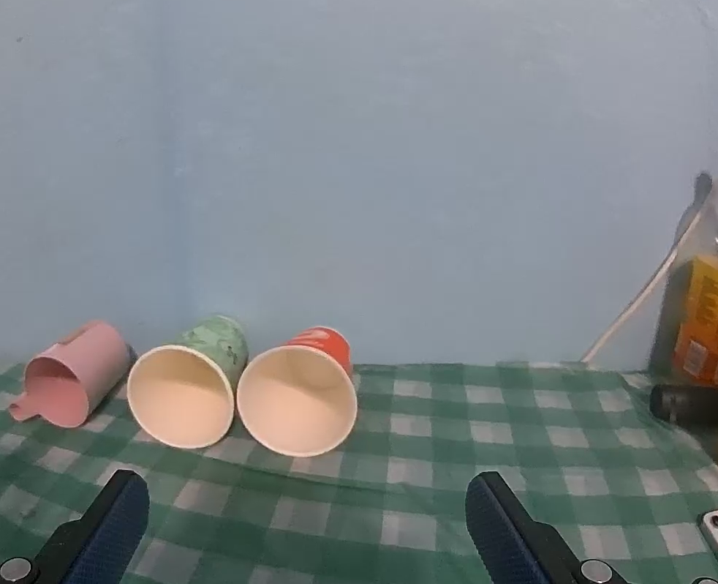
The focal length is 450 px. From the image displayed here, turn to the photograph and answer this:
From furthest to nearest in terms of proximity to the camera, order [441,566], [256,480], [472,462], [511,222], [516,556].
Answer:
[511,222], [472,462], [256,480], [441,566], [516,556]

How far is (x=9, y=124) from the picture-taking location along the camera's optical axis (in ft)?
1.15

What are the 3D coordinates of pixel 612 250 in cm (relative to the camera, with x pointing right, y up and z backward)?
(25.1, 4.9, -39.9)

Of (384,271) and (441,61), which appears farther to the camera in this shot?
(384,271)

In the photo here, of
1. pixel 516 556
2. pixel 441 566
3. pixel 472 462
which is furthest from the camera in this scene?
pixel 472 462

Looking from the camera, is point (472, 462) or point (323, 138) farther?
point (323, 138)

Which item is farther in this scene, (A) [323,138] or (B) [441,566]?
(A) [323,138]

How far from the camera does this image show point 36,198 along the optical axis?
1.247 ft

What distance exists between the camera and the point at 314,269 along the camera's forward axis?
1.348ft

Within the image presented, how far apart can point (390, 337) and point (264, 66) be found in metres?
0.27

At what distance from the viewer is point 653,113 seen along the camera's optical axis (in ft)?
1.15

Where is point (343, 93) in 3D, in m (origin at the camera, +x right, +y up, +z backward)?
(-0.010, 0.170, -0.359)

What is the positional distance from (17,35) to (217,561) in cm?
52.6

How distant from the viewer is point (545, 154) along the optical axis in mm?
372

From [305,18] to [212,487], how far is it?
1.237ft

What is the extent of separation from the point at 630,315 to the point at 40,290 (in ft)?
2.09

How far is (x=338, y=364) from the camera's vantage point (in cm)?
29.9

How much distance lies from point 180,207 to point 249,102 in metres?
0.12

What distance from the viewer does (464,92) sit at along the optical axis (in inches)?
14.06

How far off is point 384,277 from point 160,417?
23.0 cm

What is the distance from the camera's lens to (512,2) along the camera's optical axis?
12.81 inches

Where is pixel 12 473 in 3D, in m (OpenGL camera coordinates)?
(-0.271, -0.133, -0.257)

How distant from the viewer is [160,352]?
0.30 metres
